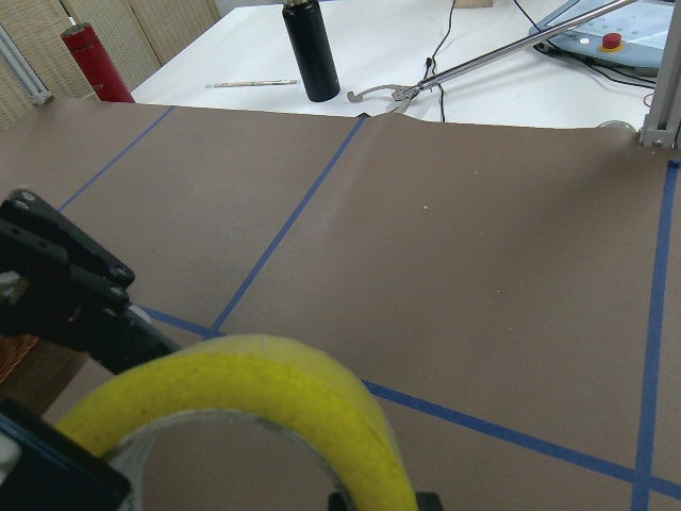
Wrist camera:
The distance from the camera to the spot at pixel (332, 226) is 591 millimeters.
The distance from the camera to the spot at pixel (112, 221) is 711 millimeters.
The distance from the camera to the spot at pixel (235, 163) is 738 millimeters.
The distance from the camera to the spot at pixel (206, 478) is 414 millimeters.
The distance from the camera to the spot at pixel (162, 378) is 125 millimeters.
The distance from the camera to the spot at pixel (419, 59) is 1032 millimeters.
